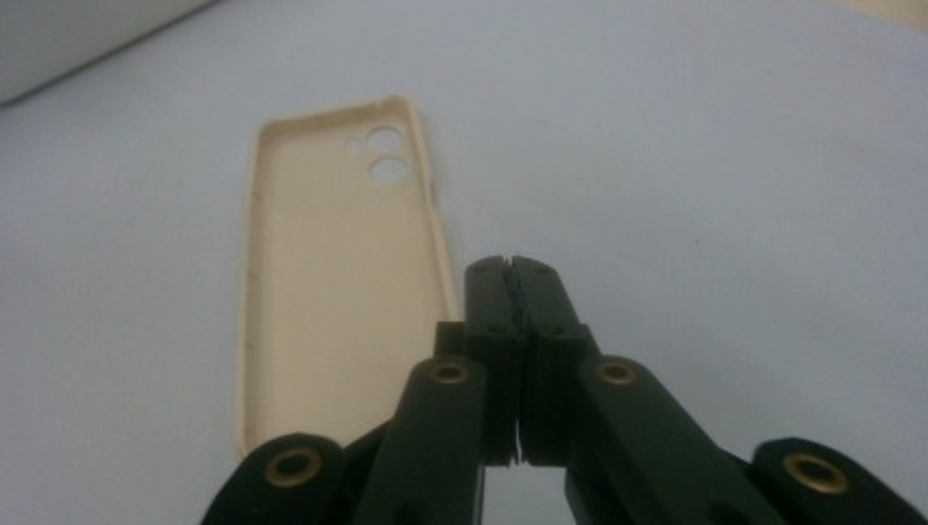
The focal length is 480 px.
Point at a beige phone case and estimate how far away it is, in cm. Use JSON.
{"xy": [333, 272], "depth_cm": 19.5}
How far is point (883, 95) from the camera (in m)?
0.229
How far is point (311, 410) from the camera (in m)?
0.166
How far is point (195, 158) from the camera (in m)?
0.237
